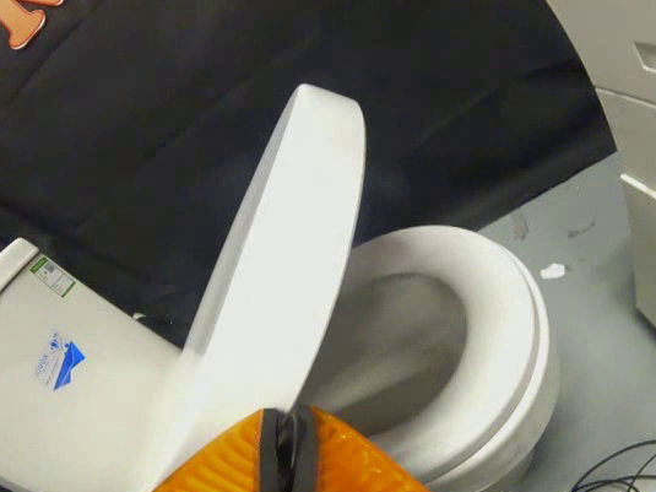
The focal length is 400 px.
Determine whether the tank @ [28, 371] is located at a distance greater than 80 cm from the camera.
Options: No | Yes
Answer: No
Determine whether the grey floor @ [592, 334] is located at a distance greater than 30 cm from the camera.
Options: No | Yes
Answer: Yes
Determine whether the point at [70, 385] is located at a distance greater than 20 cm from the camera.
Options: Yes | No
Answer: Yes
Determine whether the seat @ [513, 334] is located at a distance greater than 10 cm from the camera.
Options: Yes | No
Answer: Yes
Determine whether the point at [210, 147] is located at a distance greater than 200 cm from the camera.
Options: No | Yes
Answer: No
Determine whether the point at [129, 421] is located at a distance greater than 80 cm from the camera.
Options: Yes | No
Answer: No
